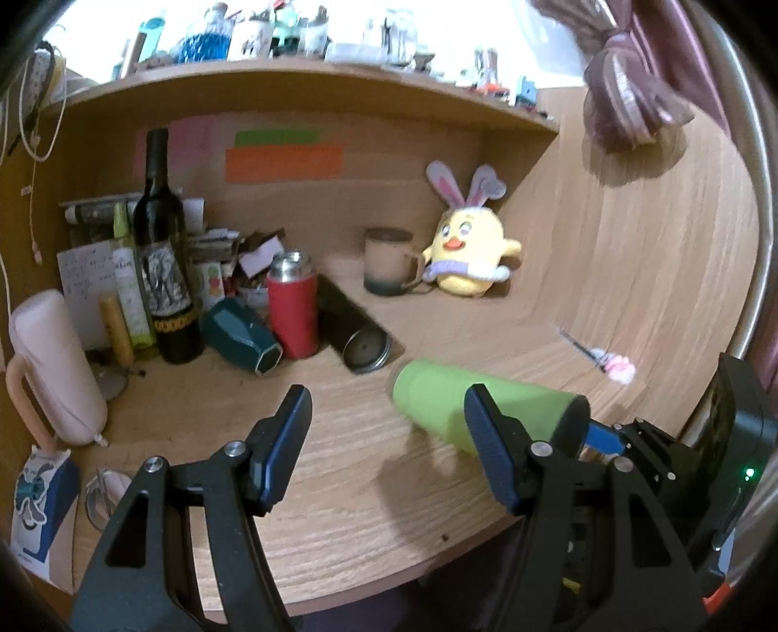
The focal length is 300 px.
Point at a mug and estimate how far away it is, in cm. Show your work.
Pixel: (389, 263)
Edge pixels: (363, 261), (424, 261)
Apparent span = 424 − 363 = 61 px
True span ≈ 11.3 cm
Depth = focal length × true span / apparent span = 300 × 11.3 / 61 = 55.6 cm
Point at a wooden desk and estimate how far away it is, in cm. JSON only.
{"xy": [341, 467], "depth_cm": 23.2}
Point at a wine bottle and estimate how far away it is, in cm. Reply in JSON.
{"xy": [163, 253], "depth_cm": 26.2}
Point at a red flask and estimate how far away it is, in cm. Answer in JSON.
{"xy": [292, 307], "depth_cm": 33.2}
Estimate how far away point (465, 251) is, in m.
0.532
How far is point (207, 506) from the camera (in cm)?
5.0
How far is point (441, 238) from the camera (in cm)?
57.5
